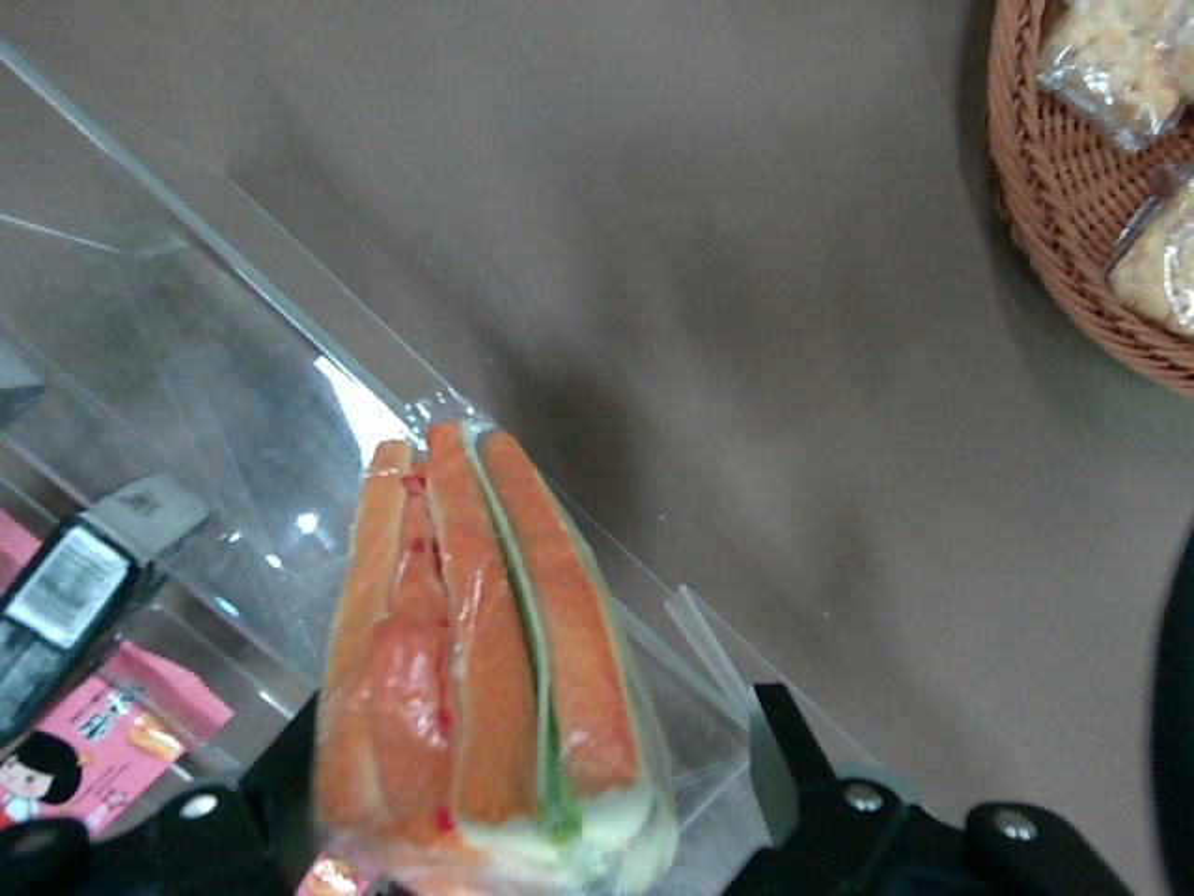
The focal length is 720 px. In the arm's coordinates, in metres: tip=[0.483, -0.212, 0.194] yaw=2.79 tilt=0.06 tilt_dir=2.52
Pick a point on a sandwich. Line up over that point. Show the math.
Sandwich: at (487, 671)
Spot straight below the gripper: (560, 695)
Gap right in the image ≈ -0.011 m
Gap up in the image ≈ 0.018 m
Image right, in the arm's axes = (cos(yaw), sin(yaw)) = (cos(2.79), sin(2.79)) = (-0.939, 0.344)
Image up, in the arm's axes = (-sin(yaw), cos(yaw)) = (-0.344, -0.939)
Move = gap right × image right + gap up × image up = -0.011 × (-0.939, 0.344) + 0.018 × (-0.344, -0.939) = (0.004, -0.021) m
New position = tip + move = (0.483, -0.212) + (0.004, -0.021) = (0.487, -0.233) m
Distance to move = √(0.004² + (-0.021)²) = 0.021 m
Lined up before the move (within 0.02 m)? 0.021 ≥ 0.02, so no
